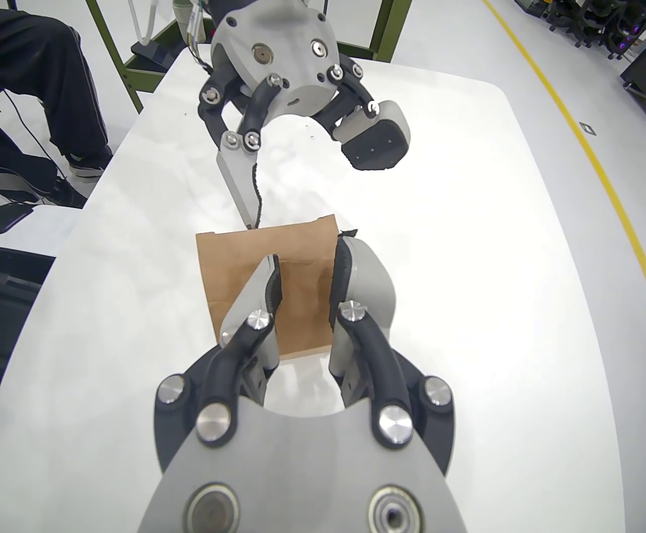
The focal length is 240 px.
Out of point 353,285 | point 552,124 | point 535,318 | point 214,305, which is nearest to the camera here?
point 353,285

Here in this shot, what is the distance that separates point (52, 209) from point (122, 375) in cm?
59.9

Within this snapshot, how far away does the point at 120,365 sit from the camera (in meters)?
0.207

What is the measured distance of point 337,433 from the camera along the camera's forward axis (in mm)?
59

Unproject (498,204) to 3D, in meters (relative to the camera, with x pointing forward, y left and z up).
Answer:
(0.309, -0.245, 0.071)

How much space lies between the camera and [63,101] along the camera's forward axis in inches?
27.00

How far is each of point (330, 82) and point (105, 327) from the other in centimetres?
27.6

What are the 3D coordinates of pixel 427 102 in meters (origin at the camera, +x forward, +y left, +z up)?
(0.385, -0.187, 0.254)

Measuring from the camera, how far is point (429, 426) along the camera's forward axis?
0.064 meters

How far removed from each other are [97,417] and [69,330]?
8.3 cm

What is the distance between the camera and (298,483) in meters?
0.051

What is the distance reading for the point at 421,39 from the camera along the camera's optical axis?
183.4 centimetres

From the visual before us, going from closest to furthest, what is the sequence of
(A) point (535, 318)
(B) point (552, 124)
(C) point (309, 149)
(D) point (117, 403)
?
(D) point (117, 403) → (A) point (535, 318) → (C) point (309, 149) → (B) point (552, 124)

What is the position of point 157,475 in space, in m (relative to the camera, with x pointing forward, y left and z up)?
(0.178, 0.119, -0.167)

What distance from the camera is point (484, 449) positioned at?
19.8 cm

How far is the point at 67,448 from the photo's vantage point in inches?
7.03

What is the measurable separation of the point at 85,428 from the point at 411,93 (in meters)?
0.578

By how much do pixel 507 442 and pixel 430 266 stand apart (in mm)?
173

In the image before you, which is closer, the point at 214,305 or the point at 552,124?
the point at 214,305

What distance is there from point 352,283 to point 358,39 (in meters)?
1.945

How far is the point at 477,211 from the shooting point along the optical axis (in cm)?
30.2

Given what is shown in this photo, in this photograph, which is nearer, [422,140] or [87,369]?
[87,369]

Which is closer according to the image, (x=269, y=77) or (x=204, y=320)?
(x=269, y=77)
